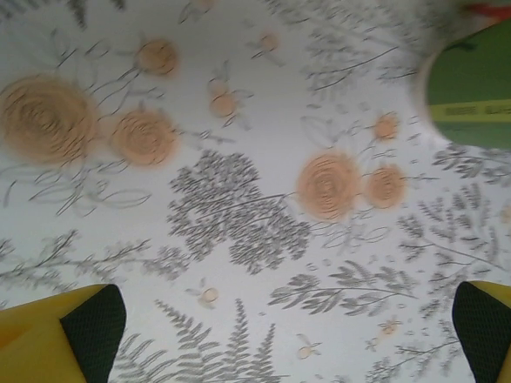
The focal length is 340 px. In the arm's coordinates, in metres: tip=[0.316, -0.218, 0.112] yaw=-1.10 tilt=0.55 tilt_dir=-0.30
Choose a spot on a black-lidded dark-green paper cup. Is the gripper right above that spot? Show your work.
Black-lidded dark-green paper cup: pixel (488, 89)
Spot straight below the gripper: (216, 227)
Error right in the picture ≈ 0.120 m
Error up in the picture ≈ 0.069 m
Picture right, in the arm's axes = (cos(yaw), sin(yaw)) = (cos(-1.10), sin(-1.10)) = (0.454, -0.891)
Picture up, in the arm's axes = (-sin(yaw), cos(yaw)) = (0.891, 0.454)
Move = error right × picture right + error up × picture up = 0.120 × (0.454, -0.891) + 0.069 × (0.891, 0.454) = (0.116, -0.076) m
Goal = tip + move = (0.316, -0.218) + (0.116, -0.076) = (0.432, -0.294) m
Length of the move = √(0.116² + (-0.076)²) = 0.139 m
Lined up (within 0.02 m)? 0.139 ≥ 0.02, so no
